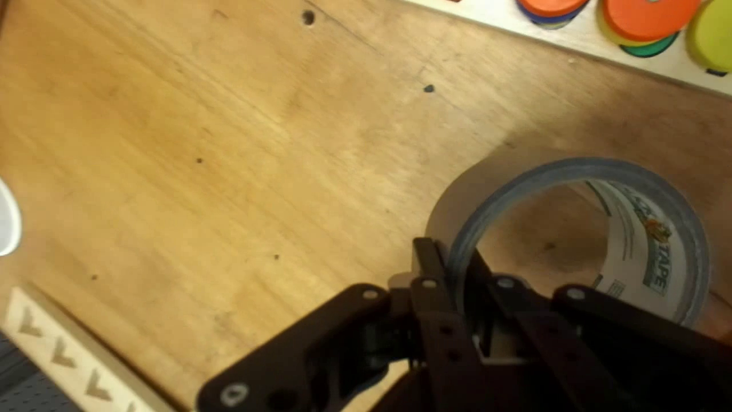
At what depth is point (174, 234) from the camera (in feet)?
1.13

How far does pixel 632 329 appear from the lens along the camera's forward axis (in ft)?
0.34

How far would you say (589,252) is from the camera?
24.2cm

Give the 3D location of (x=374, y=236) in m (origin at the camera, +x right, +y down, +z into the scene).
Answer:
(0.005, 0.019, 0.285)

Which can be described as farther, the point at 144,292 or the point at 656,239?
the point at 144,292

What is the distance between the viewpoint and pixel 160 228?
0.35 m

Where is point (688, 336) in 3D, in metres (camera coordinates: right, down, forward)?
(0.078, 0.031, 0.102)

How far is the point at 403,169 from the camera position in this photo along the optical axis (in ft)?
0.88

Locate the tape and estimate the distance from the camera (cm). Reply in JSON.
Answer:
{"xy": [657, 269], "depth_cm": 17.3}

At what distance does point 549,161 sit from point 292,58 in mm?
192

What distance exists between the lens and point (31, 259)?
1.358 ft

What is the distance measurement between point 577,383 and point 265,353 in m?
0.07

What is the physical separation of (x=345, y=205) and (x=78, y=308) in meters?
0.31

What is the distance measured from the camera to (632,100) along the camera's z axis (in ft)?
0.72

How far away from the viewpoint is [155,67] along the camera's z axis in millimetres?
312

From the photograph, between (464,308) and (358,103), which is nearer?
(464,308)

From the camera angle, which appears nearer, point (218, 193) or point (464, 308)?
point (464, 308)

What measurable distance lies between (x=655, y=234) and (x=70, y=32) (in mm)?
412
